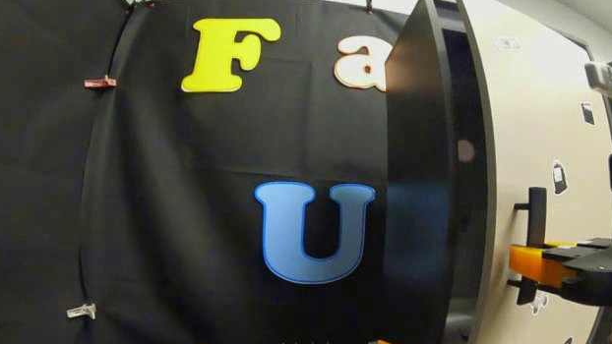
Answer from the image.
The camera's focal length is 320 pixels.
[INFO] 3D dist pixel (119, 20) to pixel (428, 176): 1045 millimetres.
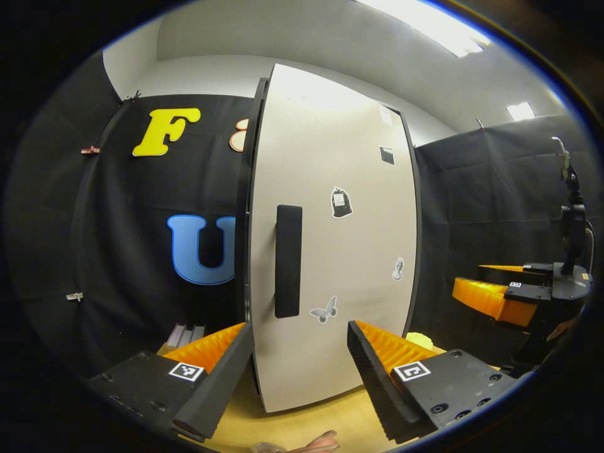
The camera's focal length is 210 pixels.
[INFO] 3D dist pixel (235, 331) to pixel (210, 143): 887 millimetres.
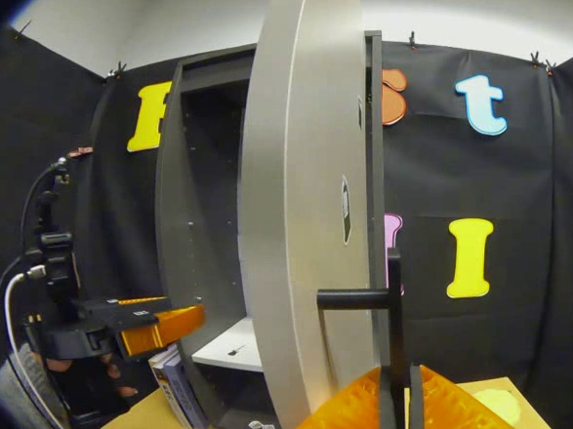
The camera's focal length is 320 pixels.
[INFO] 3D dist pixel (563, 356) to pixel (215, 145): 1383 millimetres.
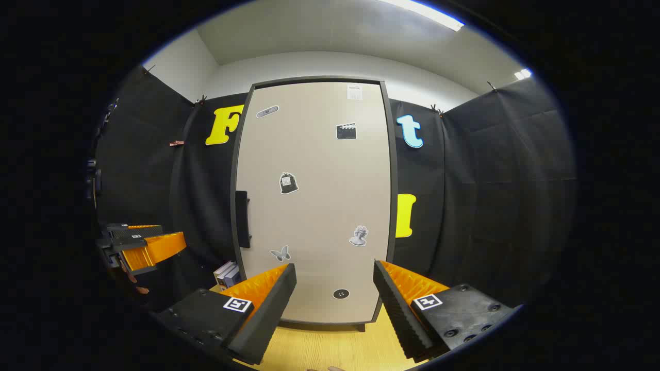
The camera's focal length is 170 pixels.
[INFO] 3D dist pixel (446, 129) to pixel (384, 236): 1161 millimetres.
